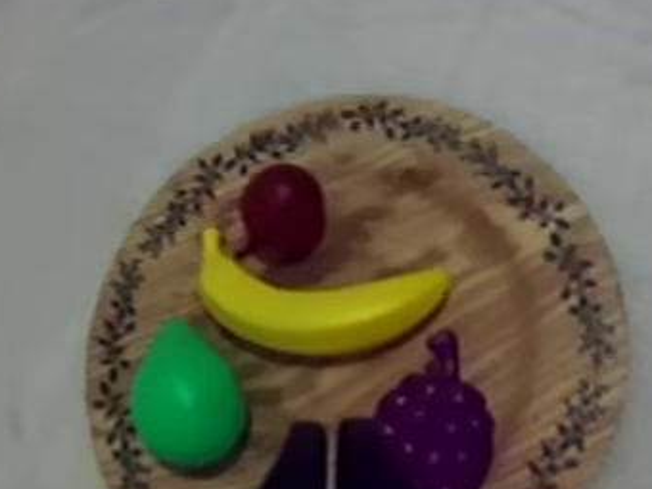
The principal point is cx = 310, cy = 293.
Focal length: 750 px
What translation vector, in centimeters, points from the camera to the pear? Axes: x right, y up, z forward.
(-6.5, -5.5, 38.7)
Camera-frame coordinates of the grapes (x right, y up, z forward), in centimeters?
(6.0, -6.9, 34.8)
